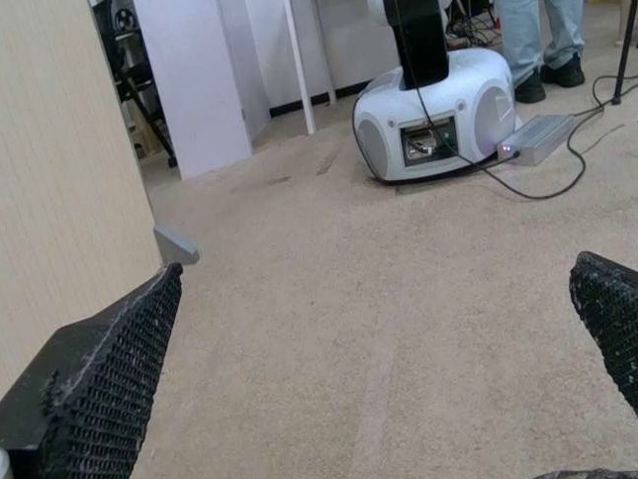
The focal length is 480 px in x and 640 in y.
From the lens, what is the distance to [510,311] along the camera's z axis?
36.05 inches

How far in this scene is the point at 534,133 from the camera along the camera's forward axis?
145.1 centimetres

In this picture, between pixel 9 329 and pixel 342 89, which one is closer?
pixel 9 329

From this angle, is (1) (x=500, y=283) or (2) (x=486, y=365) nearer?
(2) (x=486, y=365)

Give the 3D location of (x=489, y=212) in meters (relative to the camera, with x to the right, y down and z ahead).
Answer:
(0.443, -0.054, 1.239)

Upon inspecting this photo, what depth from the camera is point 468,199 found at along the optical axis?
1324 mm

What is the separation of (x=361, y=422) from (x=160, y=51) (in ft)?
6.14

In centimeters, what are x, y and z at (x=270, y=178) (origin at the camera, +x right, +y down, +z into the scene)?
(-19.9, -19.2, 202.2)

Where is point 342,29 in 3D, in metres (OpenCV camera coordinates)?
(0.135, -0.882, 2.682)

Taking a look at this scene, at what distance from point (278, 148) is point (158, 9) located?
0.71m

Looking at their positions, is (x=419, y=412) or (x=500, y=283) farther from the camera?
(x=500, y=283)

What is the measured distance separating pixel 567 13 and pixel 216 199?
4.909 feet

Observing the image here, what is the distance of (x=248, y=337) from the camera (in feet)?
3.66

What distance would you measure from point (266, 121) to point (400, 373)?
2210mm

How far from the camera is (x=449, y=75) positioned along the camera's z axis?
1464 mm

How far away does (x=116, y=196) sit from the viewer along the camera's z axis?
1.36 meters

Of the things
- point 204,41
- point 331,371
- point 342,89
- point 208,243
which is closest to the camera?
point 331,371

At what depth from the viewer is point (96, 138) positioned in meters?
1.30

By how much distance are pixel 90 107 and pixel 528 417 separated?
116.9 cm

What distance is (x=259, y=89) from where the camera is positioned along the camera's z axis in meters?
2.88

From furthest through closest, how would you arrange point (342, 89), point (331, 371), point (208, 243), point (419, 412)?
point (342, 89) > point (208, 243) > point (331, 371) > point (419, 412)

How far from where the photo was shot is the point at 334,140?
7.179 feet

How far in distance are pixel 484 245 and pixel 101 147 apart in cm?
101.0
